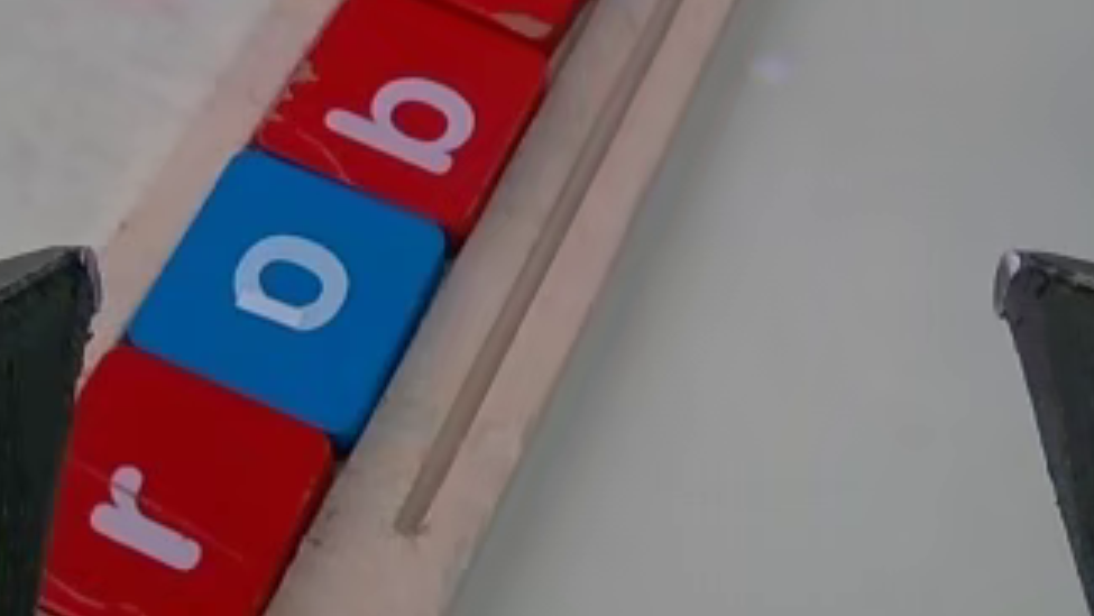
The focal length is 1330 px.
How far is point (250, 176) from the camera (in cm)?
17.6
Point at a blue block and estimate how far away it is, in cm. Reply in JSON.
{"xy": [291, 294], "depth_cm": 16.8}
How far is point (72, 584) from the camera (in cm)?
14.9
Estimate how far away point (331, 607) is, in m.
0.15
